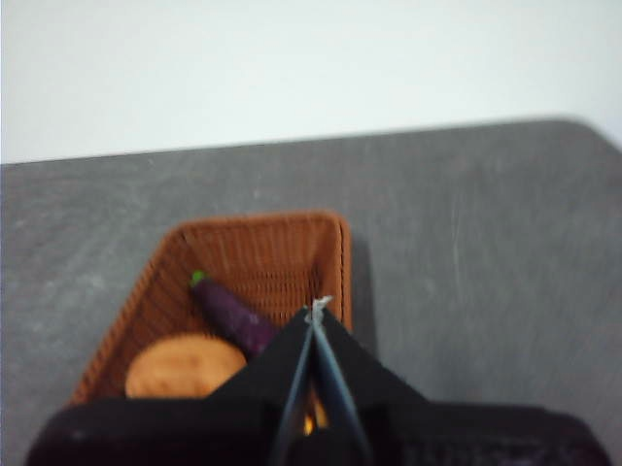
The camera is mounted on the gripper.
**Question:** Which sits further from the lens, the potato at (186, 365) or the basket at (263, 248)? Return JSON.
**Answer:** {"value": "basket"}

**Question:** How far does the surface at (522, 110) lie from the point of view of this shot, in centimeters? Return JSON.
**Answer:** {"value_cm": 73.9}

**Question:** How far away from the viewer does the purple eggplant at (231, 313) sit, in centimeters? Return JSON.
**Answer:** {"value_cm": 37.0}

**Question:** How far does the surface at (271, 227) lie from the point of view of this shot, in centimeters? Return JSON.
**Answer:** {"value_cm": 46.3}

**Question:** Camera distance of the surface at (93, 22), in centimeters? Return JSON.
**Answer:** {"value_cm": 66.4}

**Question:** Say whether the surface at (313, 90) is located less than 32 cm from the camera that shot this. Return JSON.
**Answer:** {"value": false}

